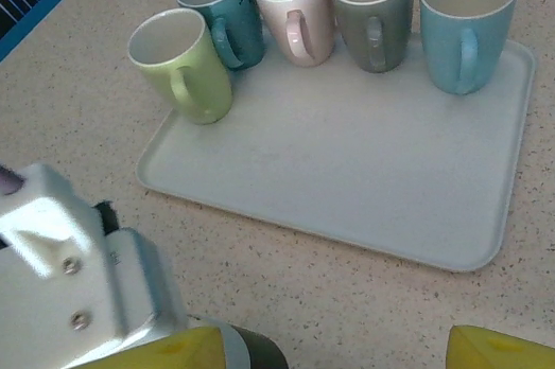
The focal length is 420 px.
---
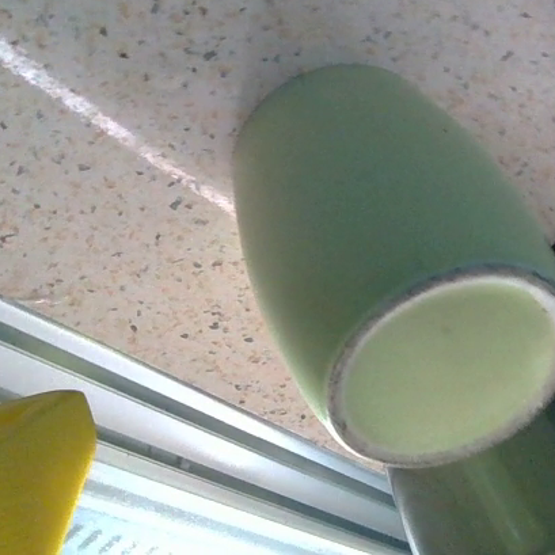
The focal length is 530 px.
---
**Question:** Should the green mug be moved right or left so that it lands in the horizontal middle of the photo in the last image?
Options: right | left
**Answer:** left

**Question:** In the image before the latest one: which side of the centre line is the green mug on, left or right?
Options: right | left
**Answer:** left

